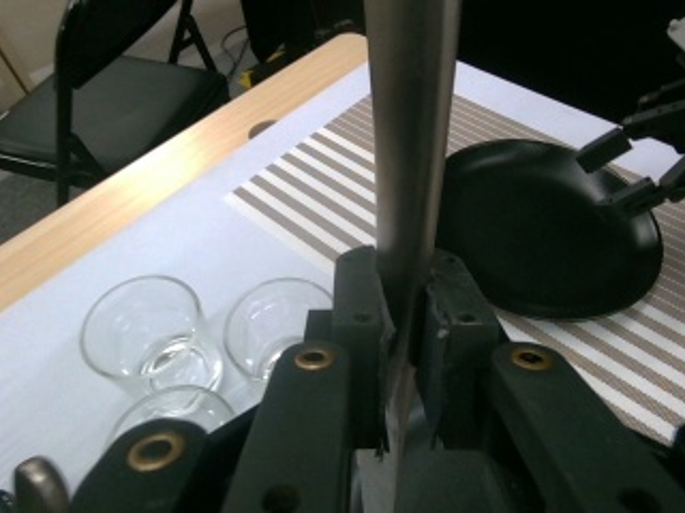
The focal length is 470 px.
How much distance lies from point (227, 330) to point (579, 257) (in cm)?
30.6

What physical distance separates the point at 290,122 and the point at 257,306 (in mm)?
283

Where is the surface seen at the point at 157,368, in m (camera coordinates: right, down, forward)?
(-0.139, 0.084, 0.351)

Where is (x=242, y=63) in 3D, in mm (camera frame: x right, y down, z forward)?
(-401, -782, 1874)

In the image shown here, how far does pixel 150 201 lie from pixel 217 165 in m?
0.080

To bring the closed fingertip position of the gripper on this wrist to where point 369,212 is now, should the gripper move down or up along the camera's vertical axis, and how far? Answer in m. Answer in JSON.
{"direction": "up", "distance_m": 0.050}

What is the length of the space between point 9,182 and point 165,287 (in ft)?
4.786

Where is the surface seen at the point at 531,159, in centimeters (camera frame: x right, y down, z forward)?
(19.2, -9.9, 46.7)

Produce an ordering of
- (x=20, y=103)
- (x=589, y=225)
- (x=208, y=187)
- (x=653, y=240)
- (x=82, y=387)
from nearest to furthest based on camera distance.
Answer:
(x=82, y=387), (x=653, y=240), (x=589, y=225), (x=208, y=187), (x=20, y=103)

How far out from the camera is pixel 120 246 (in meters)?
0.435

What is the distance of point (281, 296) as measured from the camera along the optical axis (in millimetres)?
327

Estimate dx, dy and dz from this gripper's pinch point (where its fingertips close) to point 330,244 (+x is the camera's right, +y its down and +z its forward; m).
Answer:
(-0.023, -0.018, 0.318)

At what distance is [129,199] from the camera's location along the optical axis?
1.634 ft

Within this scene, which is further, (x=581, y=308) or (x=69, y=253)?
(x=69, y=253)

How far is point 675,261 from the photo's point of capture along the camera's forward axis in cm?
40.9

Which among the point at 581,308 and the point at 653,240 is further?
the point at 653,240

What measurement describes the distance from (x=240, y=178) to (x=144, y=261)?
12.9cm

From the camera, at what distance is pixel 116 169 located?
0.860 metres

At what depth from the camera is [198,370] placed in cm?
35.4

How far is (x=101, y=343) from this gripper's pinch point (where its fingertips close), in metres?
0.256

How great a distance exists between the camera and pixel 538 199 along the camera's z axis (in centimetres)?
44.8

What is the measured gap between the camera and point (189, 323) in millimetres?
352

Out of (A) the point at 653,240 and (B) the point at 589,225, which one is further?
(B) the point at 589,225

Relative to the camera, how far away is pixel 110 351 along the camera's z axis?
309 millimetres

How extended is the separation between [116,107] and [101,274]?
69.3 cm

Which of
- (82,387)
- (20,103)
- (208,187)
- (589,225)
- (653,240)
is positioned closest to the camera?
(82,387)

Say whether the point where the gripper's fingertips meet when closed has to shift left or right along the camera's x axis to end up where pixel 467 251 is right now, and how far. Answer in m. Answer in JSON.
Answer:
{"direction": "right", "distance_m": 0.100}
